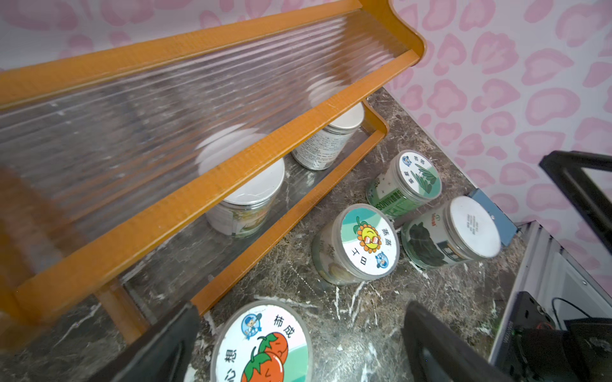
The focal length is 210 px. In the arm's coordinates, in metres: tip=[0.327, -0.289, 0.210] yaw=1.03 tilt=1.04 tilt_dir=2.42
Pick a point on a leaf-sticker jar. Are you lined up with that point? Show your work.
Leaf-sticker jar: pixel (402, 188)
Going straight down, the gripper lands at: (263, 320)
Offset right in the image ≈ 0.196 m
Offset up in the image ≈ 0.162 m
Image right, in the arm's axes = (cos(yaw), sin(yaw)) = (cos(1.03), sin(1.03)) = (0.515, 0.857)
Image up, in the arm's axes = (-sin(yaw), cos(yaw)) = (-0.857, 0.515)
Move = offset right × image right + offset up × image up = 0.196 × (0.515, 0.857) + 0.162 × (-0.857, 0.515) = (-0.038, 0.251) m
New position = tip + move = (0.327, -0.289) + (-0.038, 0.251) = (0.289, -0.038) m
Distance to move = √((-0.038)² + 0.251²) = 0.254 m
Lined up (within 0.02 m)? 0.254 ≥ 0.02, so no
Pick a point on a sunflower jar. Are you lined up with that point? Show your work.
Sunflower jar: pixel (355, 247)
Going straight down, the gripper lands at: (263, 320)
Offset right in the image ≈ 0.099 m
Offset up in the image ≈ 0.069 m
Image right, in the arm's axes = (cos(yaw), sin(yaw)) = (cos(1.03), sin(1.03)) = (0.515, 0.857)
Image up, in the arm's axes = (-sin(yaw), cos(yaw)) = (-0.857, 0.515)
Move = offset right × image right + offset up × image up = 0.099 × (0.515, 0.857) + 0.069 × (-0.857, 0.515) = (-0.008, 0.120) m
New position = tip + move = (0.327, -0.289) + (-0.008, 0.120) = (0.319, -0.169) m
Distance to move = √((-0.008)² + 0.120²) = 0.120 m
Lined up (within 0.02 m)? 0.120 ≥ 0.02, so no
